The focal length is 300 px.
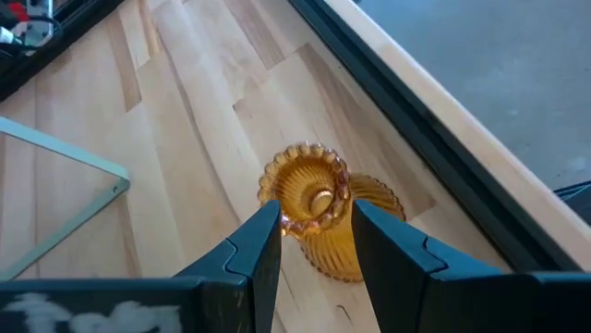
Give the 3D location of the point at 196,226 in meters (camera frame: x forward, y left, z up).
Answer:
(0.245, 0.079, -0.050)

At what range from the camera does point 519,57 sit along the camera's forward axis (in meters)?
1.071

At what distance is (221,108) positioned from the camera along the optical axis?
281 mm

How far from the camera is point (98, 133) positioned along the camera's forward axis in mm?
340

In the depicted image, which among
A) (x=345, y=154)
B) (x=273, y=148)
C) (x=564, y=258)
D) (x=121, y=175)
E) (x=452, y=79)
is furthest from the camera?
(x=452, y=79)

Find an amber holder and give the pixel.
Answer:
[319, 217]

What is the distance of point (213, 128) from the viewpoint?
27.6 cm

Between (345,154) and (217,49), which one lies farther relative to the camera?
(217,49)

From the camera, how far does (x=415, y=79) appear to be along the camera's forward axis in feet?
0.706

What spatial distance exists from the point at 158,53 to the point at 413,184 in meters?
0.320

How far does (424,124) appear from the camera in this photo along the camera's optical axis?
0.193m

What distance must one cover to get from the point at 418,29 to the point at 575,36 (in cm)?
51.9

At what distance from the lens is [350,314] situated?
0.180 m

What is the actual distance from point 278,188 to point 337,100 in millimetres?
127

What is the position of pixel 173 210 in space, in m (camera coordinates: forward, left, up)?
(0.260, 0.104, -0.040)

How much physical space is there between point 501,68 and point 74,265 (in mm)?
1329

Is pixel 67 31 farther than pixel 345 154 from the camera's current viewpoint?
Yes

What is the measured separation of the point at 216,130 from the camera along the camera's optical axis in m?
0.273
